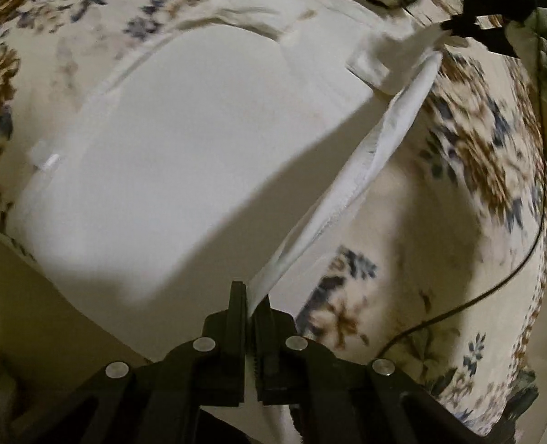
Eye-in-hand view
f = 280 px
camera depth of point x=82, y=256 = 21 cm.
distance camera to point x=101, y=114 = 23 cm.
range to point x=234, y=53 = 27 cm.
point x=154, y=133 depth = 24 cm.
